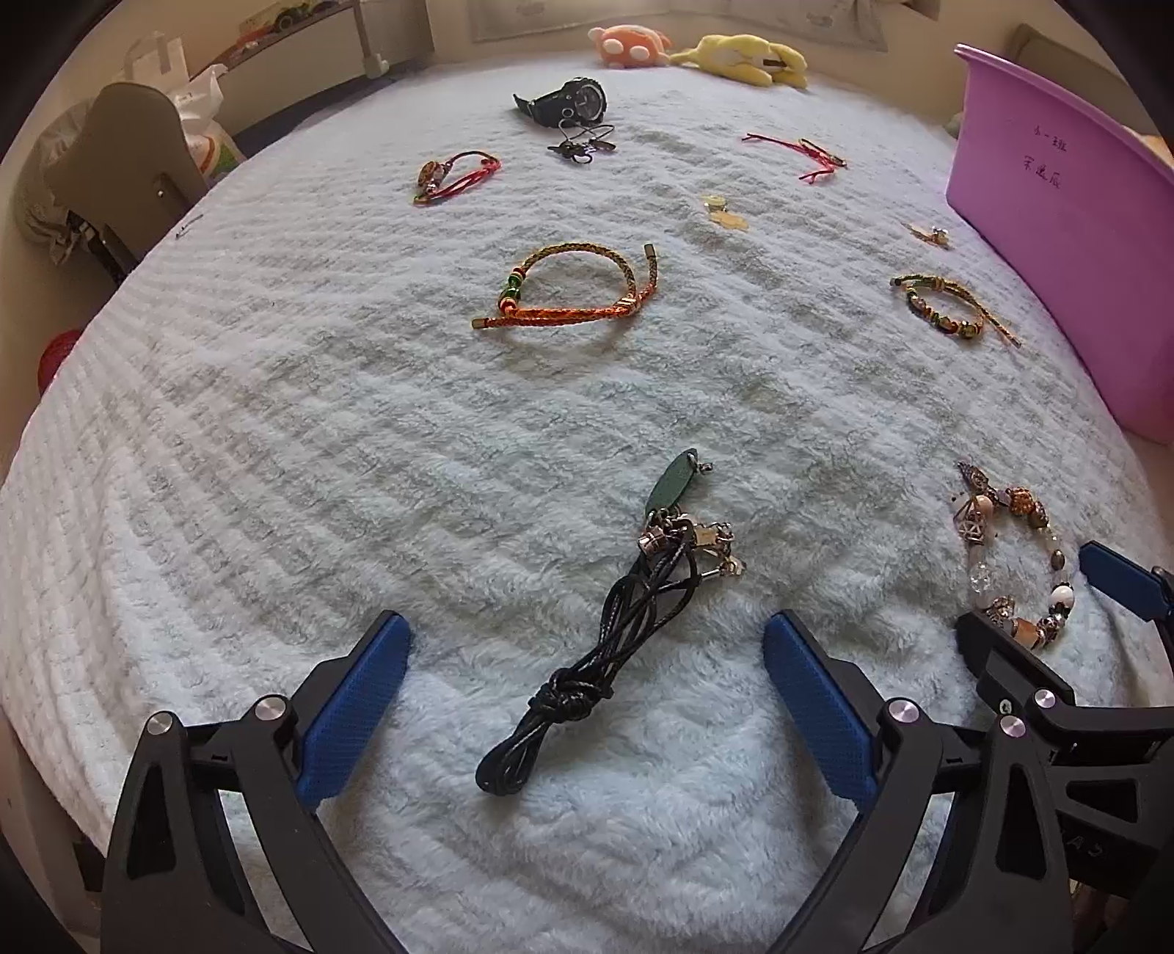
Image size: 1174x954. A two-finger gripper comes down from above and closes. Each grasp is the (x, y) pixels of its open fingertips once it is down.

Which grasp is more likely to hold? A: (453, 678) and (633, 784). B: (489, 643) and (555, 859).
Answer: A

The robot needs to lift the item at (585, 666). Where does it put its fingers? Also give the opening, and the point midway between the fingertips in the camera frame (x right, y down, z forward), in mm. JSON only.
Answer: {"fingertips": [[538, 634], [612, 740]], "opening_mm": 30, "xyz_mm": [-3, 44, 94]}

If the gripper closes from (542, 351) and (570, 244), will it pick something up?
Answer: Yes

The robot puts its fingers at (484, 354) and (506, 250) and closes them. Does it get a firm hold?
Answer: No

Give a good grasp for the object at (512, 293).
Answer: [[522, 360], [587, 240]]

